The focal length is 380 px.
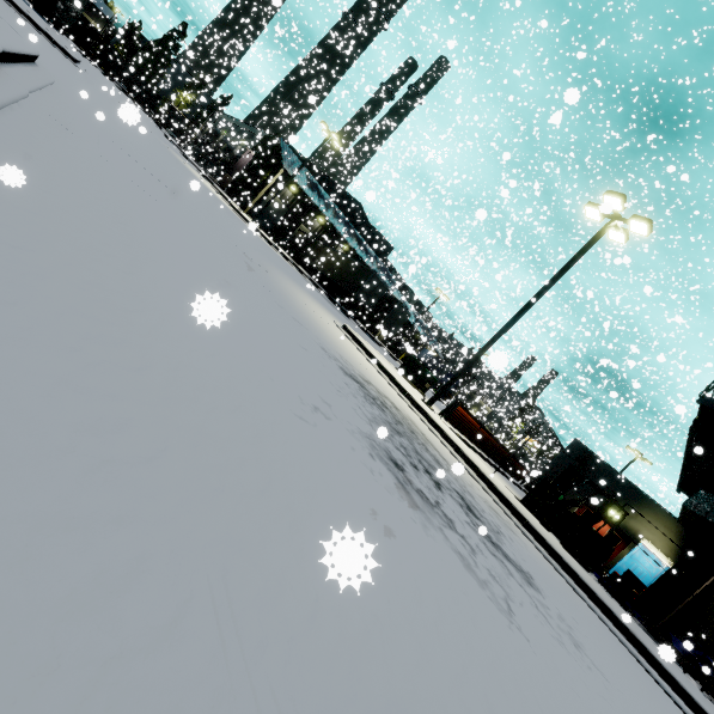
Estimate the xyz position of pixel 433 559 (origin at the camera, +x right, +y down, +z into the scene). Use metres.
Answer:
(0.61, 1.61, 3.11)

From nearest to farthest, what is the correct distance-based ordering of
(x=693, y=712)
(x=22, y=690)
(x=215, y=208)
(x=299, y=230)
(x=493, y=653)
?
(x=22, y=690) < (x=493, y=653) < (x=693, y=712) < (x=215, y=208) < (x=299, y=230)

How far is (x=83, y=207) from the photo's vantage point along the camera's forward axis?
3.20 meters

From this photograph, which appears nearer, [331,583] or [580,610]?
[331,583]

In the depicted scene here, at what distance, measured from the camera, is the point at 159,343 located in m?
2.35

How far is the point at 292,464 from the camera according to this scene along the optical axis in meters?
2.47

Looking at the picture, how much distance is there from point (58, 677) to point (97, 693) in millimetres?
92

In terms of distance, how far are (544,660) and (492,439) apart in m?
18.0

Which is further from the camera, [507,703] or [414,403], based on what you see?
[414,403]

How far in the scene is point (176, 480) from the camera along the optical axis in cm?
154

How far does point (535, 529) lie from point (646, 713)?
4620 mm

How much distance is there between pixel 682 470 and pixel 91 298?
1209 inches

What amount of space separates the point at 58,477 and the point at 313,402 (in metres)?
2.85

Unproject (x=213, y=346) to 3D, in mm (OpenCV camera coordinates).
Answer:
(-1143, -89, 3015)

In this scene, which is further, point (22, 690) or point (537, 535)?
point (537, 535)

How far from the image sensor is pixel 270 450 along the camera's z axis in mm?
2386

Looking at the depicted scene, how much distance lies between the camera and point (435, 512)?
4.32m

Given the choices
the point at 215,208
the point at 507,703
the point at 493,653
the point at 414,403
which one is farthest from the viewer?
the point at 215,208

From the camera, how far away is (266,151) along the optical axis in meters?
37.5

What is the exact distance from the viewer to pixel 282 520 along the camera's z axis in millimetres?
1907

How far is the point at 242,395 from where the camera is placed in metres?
2.70

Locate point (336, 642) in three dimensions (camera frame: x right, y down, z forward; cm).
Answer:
(-8, 112, 154)

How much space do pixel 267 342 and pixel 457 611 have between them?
313cm
